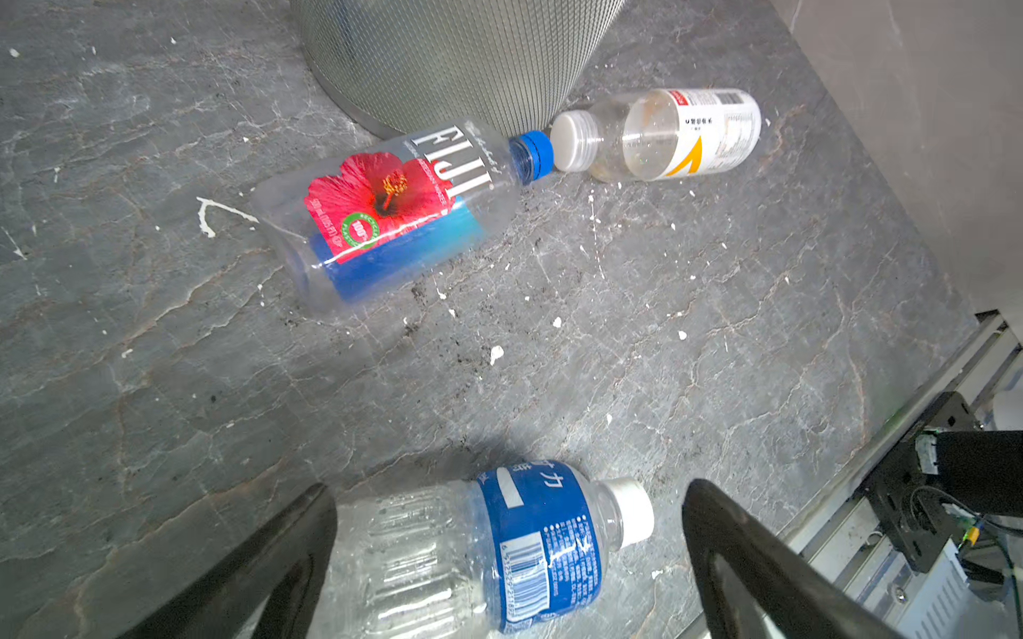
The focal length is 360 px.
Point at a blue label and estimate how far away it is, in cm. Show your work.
Pixel: (541, 524)
Opposite edges: (495, 550), (595, 535)
Span in pixels = √((595 − 495)² + (550 − 535)²) = 101 px
Actual span ≈ 4.5 cm
Depth = focal length × actual span ÷ span in pixels = 360 × 4.5 ÷ 101 = 16.0 cm
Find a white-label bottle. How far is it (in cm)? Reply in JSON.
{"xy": [662, 134], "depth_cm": 27.5}
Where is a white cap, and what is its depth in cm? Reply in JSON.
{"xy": [626, 489], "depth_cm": 19.2}
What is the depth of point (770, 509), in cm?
26.9
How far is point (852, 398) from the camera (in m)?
0.337
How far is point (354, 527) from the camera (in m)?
0.146
